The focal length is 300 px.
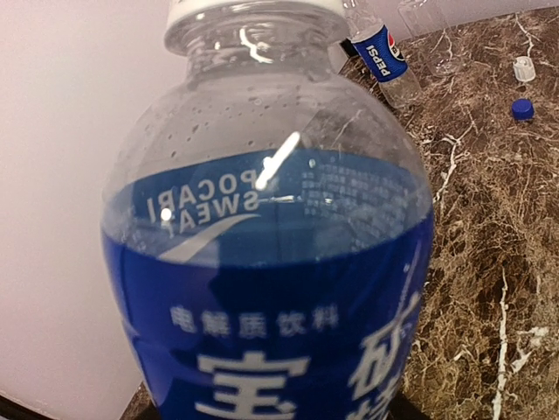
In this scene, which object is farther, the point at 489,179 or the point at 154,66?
the point at 154,66

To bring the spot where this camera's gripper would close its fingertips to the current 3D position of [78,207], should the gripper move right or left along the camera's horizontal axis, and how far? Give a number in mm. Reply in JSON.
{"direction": "left", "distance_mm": 331}

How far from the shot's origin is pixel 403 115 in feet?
1.44

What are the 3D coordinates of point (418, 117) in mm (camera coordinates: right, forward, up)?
(227, 413, 144)

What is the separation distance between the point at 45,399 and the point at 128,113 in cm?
57.4

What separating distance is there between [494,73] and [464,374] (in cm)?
42.6

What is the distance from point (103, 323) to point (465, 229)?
57.3 cm

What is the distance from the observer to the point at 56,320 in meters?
0.41

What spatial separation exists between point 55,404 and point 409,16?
93.4 centimetres

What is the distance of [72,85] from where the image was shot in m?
0.41

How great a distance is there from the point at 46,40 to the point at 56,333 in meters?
0.52

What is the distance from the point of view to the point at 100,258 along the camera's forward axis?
1.509 feet

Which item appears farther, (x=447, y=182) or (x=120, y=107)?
(x=120, y=107)

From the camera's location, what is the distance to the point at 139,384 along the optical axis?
1.624 ft

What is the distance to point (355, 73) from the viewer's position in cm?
66.5

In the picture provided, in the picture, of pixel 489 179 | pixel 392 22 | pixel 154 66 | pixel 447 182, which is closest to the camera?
pixel 489 179

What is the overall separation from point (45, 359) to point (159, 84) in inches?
21.93

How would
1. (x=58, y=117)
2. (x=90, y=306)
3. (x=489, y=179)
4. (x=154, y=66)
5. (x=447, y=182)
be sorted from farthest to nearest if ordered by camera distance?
(x=154, y=66) > (x=90, y=306) > (x=58, y=117) > (x=447, y=182) > (x=489, y=179)

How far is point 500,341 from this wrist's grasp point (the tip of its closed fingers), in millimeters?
207

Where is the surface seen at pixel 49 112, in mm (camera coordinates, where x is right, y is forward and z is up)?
(-378, 392, 167)

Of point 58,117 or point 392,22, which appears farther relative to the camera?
point 392,22

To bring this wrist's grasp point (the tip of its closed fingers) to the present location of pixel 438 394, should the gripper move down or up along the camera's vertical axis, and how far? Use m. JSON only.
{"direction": "down", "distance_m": 0.096}

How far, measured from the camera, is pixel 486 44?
0.39m

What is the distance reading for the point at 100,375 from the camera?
452mm

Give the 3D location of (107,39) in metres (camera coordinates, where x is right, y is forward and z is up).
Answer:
(-0.305, 0.435, 0.316)

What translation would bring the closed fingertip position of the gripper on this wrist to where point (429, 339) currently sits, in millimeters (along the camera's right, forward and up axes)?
(137, 133, -60)

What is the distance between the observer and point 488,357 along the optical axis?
17.7 centimetres
